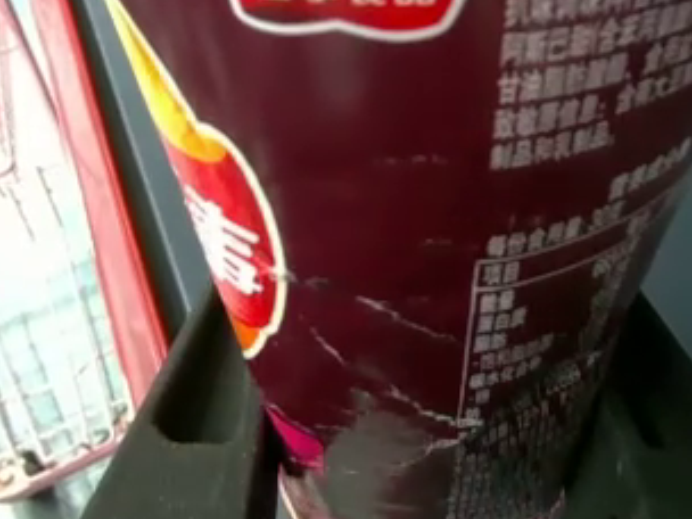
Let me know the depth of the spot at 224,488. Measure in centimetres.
around 7.9 cm
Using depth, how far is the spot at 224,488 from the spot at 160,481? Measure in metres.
around 0.007 m
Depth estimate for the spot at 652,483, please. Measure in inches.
around 3.1 in
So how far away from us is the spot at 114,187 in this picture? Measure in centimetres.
around 30.0 cm
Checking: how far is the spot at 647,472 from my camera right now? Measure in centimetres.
around 8.0 cm
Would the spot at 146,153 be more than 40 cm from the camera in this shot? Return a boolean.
false
